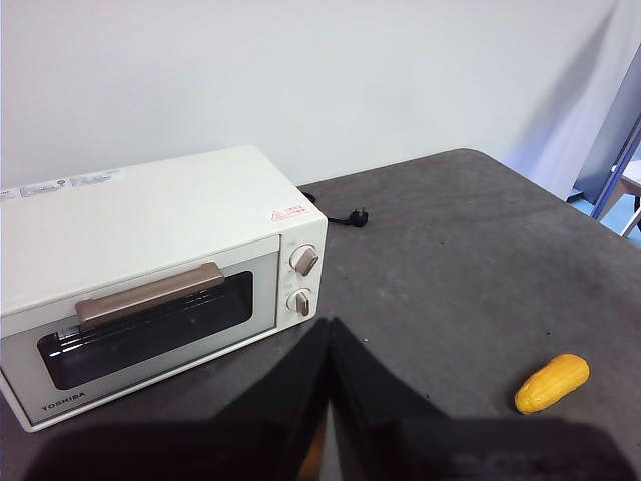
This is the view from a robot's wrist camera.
Exercise: find the lateral displacement from the fingertips to the beige handle at [94, 311]. Give it in inches. Just the number. Positive means right.
=> -8.3
Camera distance of the beige handle at [94, 311], in inches? Just the number.
=> 16.3
